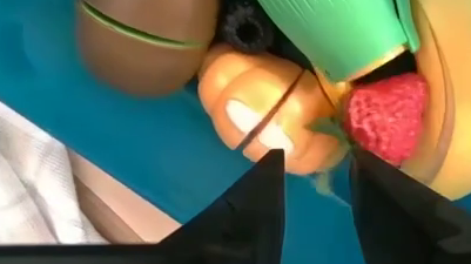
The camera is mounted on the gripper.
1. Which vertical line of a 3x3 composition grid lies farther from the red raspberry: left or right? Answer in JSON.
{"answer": "left"}
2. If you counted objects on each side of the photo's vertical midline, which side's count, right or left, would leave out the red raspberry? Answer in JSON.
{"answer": "left"}
